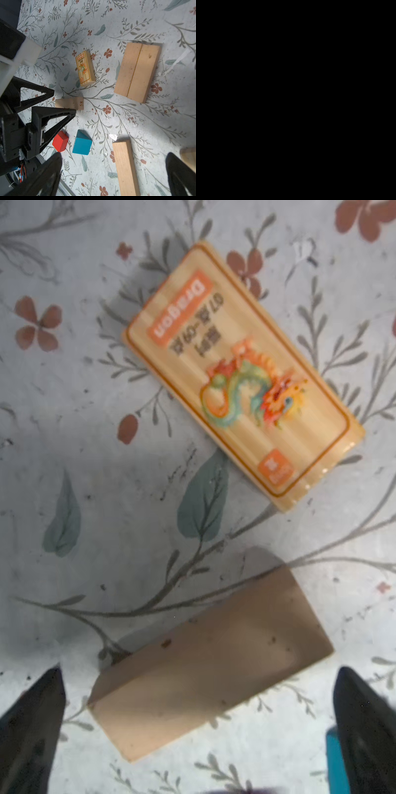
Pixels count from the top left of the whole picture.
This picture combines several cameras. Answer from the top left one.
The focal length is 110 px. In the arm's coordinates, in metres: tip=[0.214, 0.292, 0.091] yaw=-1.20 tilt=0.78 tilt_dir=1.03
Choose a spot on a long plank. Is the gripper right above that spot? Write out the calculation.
Long plank: at (126, 167)
Spot straight below the gripper: (140, 137)
Offset right in the image ≈ -0.019 m
Offset up in the image ≈ -0.039 m
Image right, in the arm's axes = (cos(yaw), sin(yaw)) = (cos(-1.20), sin(-1.20)) = (0.362, -0.932)
Image up, in the arm's axes = (-sin(yaw), cos(yaw)) = (0.932, 0.362)
Move = offset right × image right + offset up × image up = -0.019 × (0.362, -0.932) + (-0.039) × (0.932, 0.362) = (-0.043, 0.004) m
Target = tip + move = (0.214, 0.292) + (-0.043, 0.004) = (0.171, 0.296) m
Distance to move = √((-0.043)² + 0.004²) = 0.043 m
Lined up (within 0.02 m)? 0.043 ≥ 0.02, so no
